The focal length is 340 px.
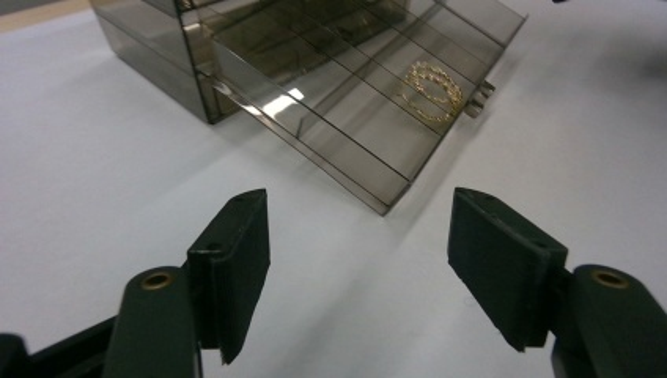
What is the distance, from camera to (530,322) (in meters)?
0.072

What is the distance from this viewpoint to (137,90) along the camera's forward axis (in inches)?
9.85

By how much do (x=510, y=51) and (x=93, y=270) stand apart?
35.6 cm

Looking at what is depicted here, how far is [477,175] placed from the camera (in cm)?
20.7

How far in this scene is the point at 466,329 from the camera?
0.147 meters

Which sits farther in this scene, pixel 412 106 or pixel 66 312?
pixel 412 106

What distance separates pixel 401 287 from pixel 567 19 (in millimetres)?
376

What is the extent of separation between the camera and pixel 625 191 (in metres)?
0.204

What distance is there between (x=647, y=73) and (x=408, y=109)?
22.8cm

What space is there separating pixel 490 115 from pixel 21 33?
0.398m

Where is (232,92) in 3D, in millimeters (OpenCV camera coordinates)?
(-60, -57, 201)

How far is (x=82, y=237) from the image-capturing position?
16.9 centimetres

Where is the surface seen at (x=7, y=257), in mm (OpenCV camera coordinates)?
(-154, 32, 160)

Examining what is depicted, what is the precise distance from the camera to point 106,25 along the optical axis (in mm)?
252

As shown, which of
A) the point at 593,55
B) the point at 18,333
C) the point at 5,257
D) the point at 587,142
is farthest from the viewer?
the point at 593,55

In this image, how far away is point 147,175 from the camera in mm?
197

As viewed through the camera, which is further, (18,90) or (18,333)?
(18,90)
